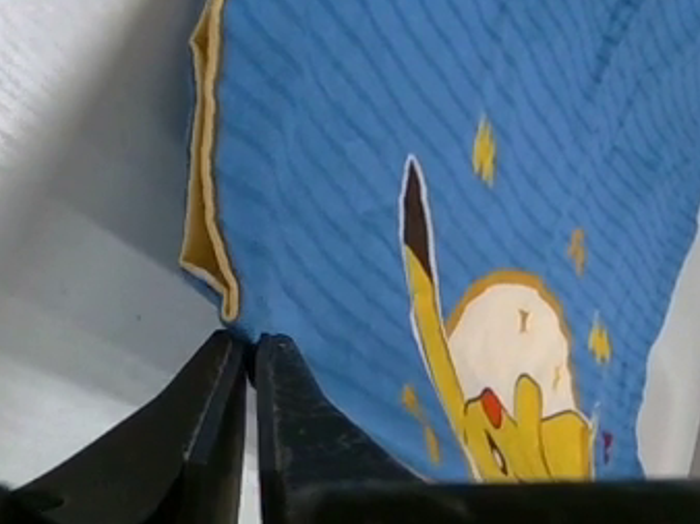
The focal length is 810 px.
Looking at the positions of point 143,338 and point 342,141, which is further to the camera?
point 342,141

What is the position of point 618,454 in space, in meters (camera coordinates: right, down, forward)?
(0.170, 0.123, 0.532)

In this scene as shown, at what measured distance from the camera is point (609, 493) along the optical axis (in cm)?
3.5

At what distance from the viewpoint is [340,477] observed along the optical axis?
81mm

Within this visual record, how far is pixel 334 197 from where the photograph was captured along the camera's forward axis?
0.23 metres

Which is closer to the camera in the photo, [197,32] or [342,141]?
[197,32]

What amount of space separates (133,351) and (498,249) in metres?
0.20

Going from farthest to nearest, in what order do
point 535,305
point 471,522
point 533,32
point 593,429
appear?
point 593,429
point 535,305
point 533,32
point 471,522

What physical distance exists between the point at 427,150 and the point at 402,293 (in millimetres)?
52

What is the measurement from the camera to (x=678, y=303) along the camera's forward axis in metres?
0.68

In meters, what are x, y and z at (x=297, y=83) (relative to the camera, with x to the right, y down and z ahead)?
(-0.014, -0.047, 0.211)

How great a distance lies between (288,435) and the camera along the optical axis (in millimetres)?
94

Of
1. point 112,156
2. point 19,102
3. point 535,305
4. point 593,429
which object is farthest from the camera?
point 593,429

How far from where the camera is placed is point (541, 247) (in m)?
0.39

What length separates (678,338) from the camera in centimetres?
69.7

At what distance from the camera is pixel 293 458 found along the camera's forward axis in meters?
0.09

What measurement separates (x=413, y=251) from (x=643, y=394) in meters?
0.35

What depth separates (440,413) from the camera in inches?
10.92

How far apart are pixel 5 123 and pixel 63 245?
0.088ft

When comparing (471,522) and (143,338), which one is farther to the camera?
(143,338)

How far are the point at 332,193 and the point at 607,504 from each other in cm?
19.9

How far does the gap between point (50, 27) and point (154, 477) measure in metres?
0.10

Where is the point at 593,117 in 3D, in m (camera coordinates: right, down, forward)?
(0.119, -0.071, 0.408)
